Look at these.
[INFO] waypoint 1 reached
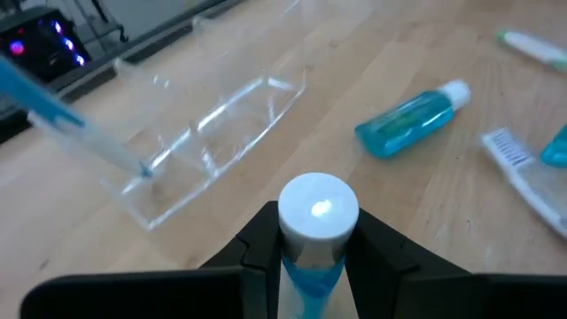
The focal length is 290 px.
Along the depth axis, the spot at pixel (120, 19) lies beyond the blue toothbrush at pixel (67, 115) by 2559 millimetres.
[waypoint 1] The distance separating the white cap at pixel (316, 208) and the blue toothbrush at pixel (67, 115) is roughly 141 millimetres.
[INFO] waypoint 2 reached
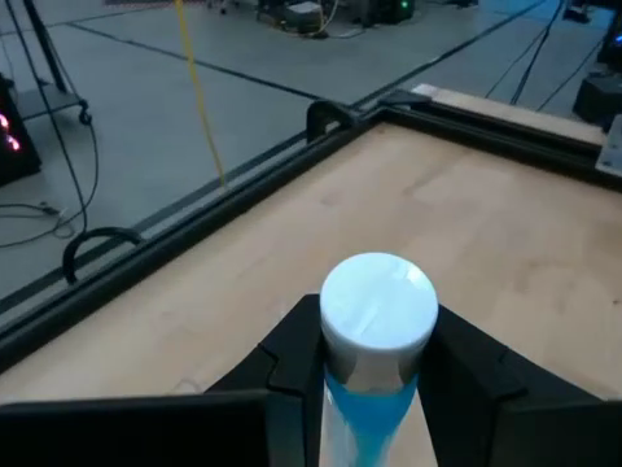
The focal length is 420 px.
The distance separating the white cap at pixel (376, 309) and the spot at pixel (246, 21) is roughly 4863 millimetres.
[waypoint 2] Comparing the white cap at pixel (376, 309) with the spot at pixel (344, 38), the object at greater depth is the spot at pixel (344, 38).
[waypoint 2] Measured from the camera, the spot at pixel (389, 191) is 461 millimetres away.
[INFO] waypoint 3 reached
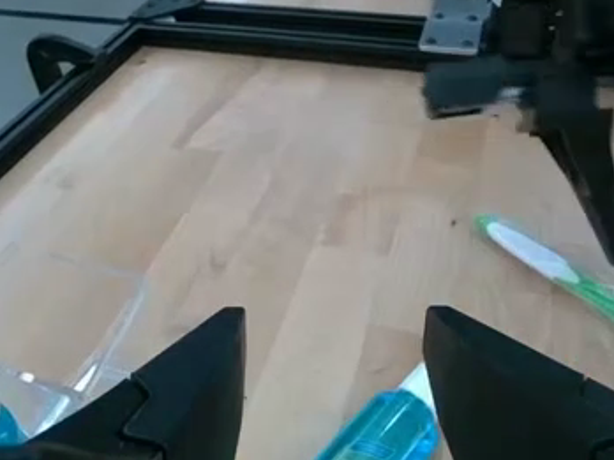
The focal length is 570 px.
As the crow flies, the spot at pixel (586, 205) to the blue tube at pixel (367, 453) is 144 millimetres.
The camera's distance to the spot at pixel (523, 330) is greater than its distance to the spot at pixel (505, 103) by 66 millimetres.
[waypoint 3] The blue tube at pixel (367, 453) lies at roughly 241 millimetres from the camera.
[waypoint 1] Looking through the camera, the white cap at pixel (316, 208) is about 79 millimetres away.
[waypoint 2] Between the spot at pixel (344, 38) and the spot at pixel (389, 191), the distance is 3855 millimetres.
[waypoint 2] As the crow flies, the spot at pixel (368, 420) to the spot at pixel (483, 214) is 377 millimetres.
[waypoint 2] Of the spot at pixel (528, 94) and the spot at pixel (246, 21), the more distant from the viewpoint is the spot at pixel (246, 21).
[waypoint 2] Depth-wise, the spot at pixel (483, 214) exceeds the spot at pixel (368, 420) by 333 millimetres.
